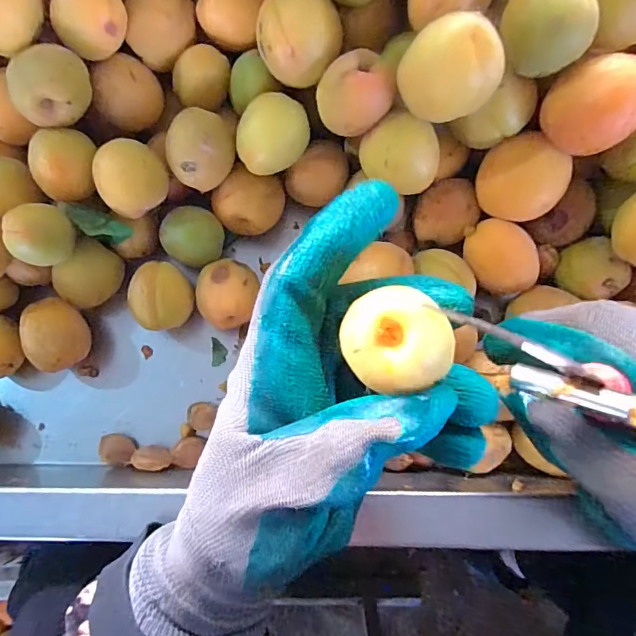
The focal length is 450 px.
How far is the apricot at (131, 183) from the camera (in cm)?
26.1
